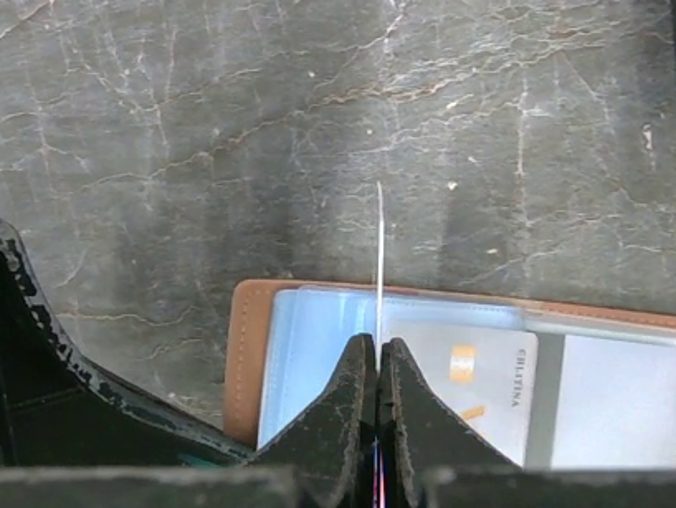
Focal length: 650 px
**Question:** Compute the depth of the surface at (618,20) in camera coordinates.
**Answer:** Approximately 21.0 centimetres.

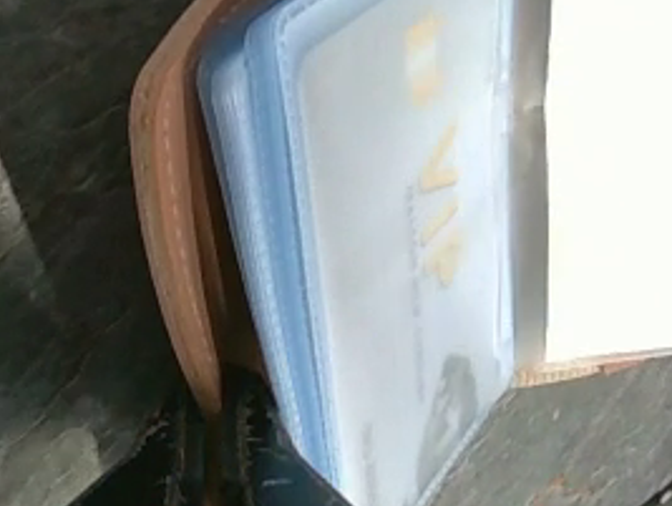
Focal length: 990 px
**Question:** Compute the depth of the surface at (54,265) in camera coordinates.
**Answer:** Approximately 12.6 centimetres.

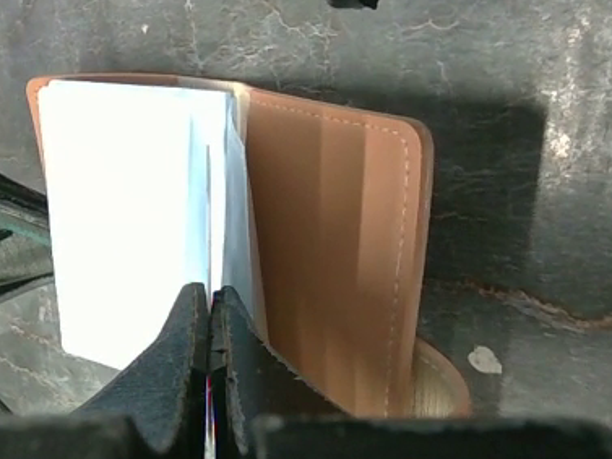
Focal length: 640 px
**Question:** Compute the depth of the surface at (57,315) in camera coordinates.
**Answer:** Approximately 28.5 centimetres.

